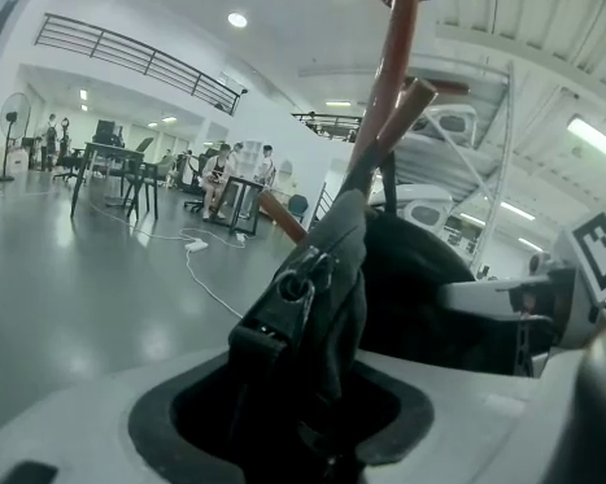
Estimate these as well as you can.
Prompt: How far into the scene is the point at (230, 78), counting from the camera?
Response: 4735 mm

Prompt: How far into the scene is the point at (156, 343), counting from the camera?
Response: 640 mm

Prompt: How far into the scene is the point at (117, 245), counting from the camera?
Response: 1164 mm

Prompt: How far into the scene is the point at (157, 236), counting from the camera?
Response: 1572 mm

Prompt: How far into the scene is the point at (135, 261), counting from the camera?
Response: 1100 mm

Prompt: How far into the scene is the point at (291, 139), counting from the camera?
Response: 4567 mm

